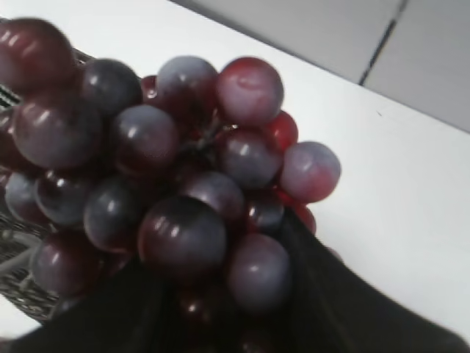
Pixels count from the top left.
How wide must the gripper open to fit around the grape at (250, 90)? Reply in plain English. roughly 1.9 cm
